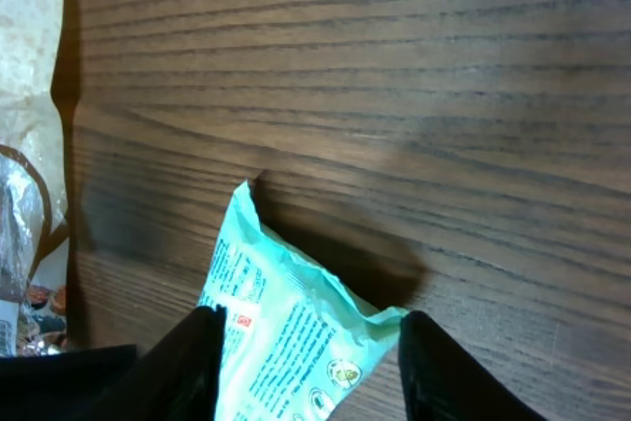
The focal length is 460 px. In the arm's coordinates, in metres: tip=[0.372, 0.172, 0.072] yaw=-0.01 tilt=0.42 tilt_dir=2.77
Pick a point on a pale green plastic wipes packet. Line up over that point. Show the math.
Pale green plastic wipes packet: pixel (310, 337)
Where the gripper would land: (400, 203)
Offset right in the picture: about -0.023 m
Offset up in the picture: about -0.045 m
Picture right, in the arm's axes = (cos(yaw), sin(yaw)) = (cos(-0.01), sin(-0.01)) = (1.000, -0.010)
Picture up, in the arm's axes = (-sin(yaw), cos(yaw)) = (0.010, 1.000)
Move = offset right * picture right + offset up * picture up = -0.023 * (1.000, -0.010) + (-0.045) * (0.010, 1.000) = (-0.023, -0.045) m
New position = tip + move = (0.372, 0.172) + (-0.023, -0.045) = (0.349, 0.127) m
Distance to move = sqrt((-0.023)^2 + (-0.045)^2) = 0.051 m
Lined up before the move (within 0.02 m)? 0.051 >= 0.02, so no
